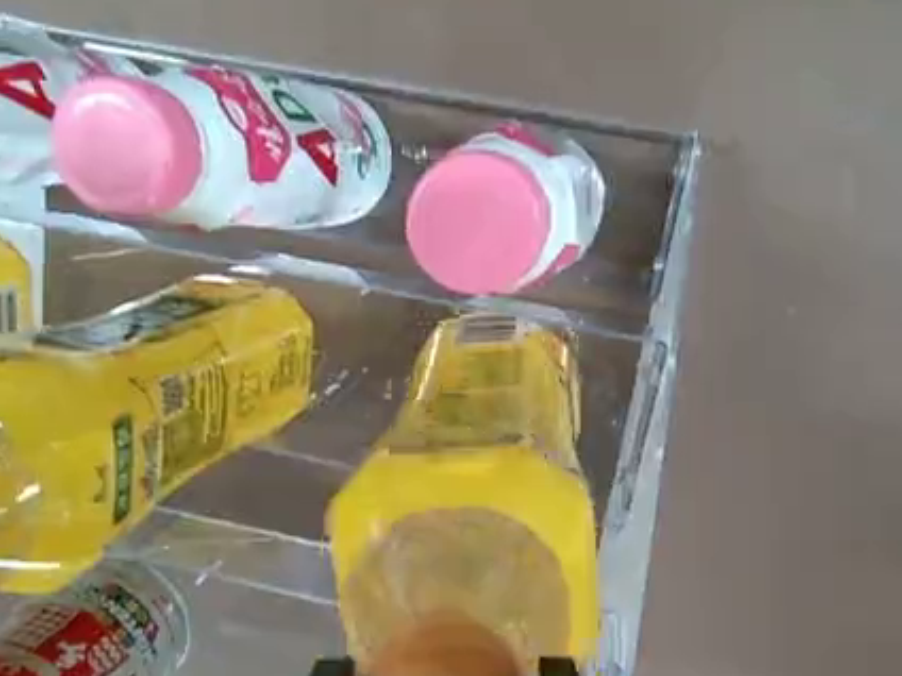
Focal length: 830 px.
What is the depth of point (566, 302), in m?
0.429
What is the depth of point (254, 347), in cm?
30.1
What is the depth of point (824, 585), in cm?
45.1
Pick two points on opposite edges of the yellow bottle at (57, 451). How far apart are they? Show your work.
Actual size ≈ 6.2 cm
Endpoints: (29, 337), (85, 566)
Apparent size = √((85 − 29)² + (566 − 337)²) = 236 px
